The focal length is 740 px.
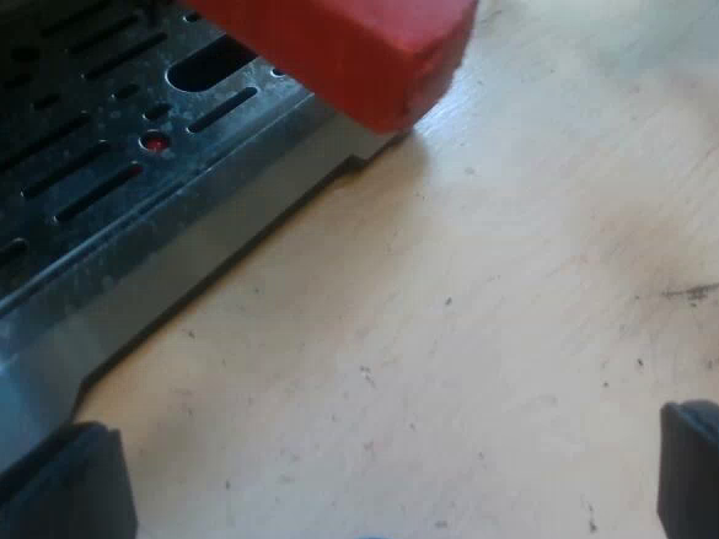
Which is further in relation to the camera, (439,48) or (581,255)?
(581,255)

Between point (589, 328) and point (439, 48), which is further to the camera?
point (589, 328)

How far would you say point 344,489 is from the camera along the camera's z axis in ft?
0.849

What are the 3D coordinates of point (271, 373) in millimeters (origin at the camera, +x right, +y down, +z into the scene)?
(-34, 40, 283)

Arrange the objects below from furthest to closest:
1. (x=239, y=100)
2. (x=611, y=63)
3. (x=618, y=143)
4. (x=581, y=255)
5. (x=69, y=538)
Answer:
(x=611, y=63) → (x=618, y=143) → (x=581, y=255) → (x=239, y=100) → (x=69, y=538)

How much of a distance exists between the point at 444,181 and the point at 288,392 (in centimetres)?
14.2

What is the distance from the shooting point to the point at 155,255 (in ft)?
0.822

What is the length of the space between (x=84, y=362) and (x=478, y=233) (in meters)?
0.183

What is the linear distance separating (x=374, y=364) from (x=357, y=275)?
1.75 inches

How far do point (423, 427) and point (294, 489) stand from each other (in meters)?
0.054

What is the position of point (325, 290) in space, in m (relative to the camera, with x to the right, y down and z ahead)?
(-0.014, 0.009, 0.312)

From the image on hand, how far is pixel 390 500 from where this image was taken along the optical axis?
0.849ft

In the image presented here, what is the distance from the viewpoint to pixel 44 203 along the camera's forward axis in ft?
0.815

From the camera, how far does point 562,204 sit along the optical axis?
0.368 meters

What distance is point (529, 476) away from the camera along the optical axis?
27.2cm

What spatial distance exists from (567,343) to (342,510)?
4.83 inches

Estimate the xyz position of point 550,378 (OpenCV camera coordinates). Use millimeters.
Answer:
(78, 45, 301)

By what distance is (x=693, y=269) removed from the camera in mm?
353

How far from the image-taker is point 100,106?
27.9cm

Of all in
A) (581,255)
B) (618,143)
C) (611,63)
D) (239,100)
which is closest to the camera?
(239,100)

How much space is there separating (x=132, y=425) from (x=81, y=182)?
0.280 ft

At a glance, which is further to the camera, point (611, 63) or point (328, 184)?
point (611, 63)

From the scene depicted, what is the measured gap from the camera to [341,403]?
28.0 cm
